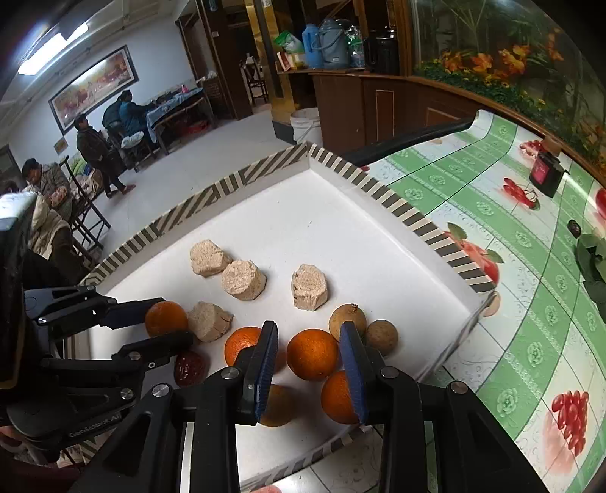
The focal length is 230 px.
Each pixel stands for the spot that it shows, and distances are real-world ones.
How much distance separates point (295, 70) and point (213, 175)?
1167 mm

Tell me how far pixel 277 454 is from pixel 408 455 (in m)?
0.101

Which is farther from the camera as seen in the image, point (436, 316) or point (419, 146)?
point (419, 146)

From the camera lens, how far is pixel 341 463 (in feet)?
0.337

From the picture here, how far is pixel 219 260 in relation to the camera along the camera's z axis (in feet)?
0.584

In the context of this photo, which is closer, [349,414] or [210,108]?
[349,414]

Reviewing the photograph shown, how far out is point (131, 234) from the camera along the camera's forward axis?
165.2 cm

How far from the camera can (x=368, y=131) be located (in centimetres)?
119.6

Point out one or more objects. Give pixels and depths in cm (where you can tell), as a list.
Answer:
- brown longan (347, 317)
- dark red date (190, 368): 13.3 cm
- bench (511, 235)

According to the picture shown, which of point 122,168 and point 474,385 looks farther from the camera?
point 122,168

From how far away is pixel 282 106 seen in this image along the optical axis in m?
1.720

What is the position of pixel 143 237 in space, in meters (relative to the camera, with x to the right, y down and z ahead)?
(-0.157, -0.031, 0.187)

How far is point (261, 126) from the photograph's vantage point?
2.504 metres

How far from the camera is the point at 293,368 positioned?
12.6cm

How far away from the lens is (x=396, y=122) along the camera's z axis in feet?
3.564

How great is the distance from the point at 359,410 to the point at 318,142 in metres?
1.845

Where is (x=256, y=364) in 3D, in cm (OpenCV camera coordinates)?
(-1.9, 3.6, 8.4)

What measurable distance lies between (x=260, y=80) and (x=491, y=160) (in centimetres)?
435.4
